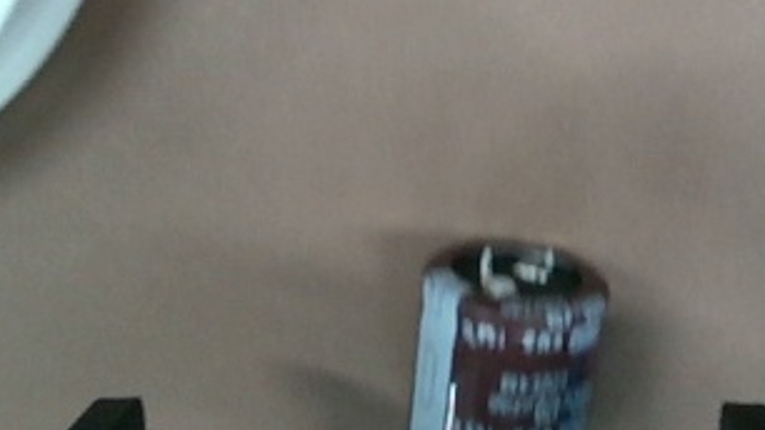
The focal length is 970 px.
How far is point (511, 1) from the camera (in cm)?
16.1
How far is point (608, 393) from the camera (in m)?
0.173
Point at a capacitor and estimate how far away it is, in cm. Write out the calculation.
Position in the image: (508, 408)
Edges: (410, 400), (589, 420)
Apparent size = √((589 − 410)² + (420 − 400)²) = 180 px
Actual size ≈ 2.8 cm
Depth = focal length × actual size / apparent size = 970 × 2.8 / 180 = 15.1 cm
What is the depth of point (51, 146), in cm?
17.2
